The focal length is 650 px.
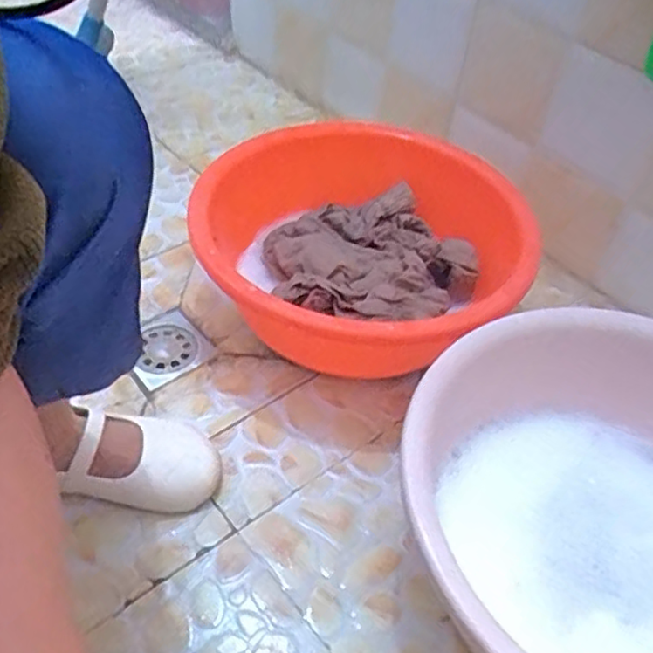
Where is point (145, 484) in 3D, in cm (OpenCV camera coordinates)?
(-17.4, 15.2, 62.6)

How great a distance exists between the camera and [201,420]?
721 mm

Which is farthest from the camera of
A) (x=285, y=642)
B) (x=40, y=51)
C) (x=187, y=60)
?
(x=187, y=60)

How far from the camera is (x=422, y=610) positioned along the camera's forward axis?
583mm

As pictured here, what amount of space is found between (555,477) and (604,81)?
443mm

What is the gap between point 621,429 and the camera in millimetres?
696

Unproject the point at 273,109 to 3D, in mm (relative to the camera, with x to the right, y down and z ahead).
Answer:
(-100, -411, 1234)

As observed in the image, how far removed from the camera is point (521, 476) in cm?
63.9

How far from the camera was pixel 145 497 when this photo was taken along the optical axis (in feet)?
2.062

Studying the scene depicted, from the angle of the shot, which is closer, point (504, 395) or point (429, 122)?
point (504, 395)

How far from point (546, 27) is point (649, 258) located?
0.321m

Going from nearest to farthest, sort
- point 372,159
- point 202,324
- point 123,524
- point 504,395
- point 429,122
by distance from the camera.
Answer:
1. point 123,524
2. point 504,395
3. point 202,324
4. point 372,159
5. point 429,122

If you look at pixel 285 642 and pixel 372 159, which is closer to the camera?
pixel 285 642

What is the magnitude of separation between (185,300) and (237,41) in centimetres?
72.9

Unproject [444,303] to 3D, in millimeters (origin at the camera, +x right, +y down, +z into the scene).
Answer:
(146, -29, 805)

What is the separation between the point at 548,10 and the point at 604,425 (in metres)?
0.485

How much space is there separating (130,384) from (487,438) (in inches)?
16.03

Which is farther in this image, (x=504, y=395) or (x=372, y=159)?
(x=372, y=159)

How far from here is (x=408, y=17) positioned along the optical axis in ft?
3.182

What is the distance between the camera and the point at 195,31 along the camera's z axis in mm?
1422

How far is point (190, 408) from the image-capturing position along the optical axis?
729mm

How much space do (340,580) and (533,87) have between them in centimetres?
66.3

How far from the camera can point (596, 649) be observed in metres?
0.536
